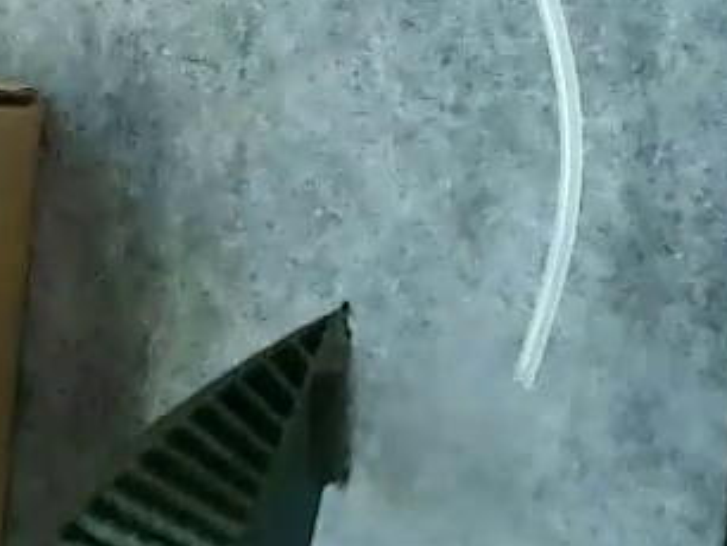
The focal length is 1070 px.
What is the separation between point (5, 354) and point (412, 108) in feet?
0.265

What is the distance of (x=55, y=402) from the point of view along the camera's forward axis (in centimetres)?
18.6

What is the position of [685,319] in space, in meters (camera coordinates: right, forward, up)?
(0.046, 0.154, -0.007)

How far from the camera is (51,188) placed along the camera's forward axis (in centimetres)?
18.1

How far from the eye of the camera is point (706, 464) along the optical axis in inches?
6.14

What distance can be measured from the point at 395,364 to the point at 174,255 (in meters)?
0.041

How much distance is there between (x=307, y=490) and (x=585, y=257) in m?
0.058

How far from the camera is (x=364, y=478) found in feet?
0.563

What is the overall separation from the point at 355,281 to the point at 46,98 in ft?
0.201

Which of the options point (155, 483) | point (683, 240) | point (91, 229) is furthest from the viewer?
point (91, 229)

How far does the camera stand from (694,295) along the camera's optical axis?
0.153 metres

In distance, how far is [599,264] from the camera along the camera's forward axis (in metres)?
0.156

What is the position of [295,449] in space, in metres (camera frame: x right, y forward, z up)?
(-0.007, 0.118, -0.019)

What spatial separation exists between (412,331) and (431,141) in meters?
0.029

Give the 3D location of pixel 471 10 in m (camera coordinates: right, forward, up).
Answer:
(0.016, 0.156, 0.039)

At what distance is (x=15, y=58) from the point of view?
179mm

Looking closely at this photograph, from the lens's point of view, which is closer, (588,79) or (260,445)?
(260,445)

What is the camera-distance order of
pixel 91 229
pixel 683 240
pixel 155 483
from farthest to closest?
pixel 91 229 → pixel 683 240 → pixel 155 483

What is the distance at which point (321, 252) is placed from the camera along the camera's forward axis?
16.8 centimetres

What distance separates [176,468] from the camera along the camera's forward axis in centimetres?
10.8

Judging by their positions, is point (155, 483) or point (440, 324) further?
point (440, 324)

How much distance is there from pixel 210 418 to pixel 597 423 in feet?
0.221

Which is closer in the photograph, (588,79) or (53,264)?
(588,79)
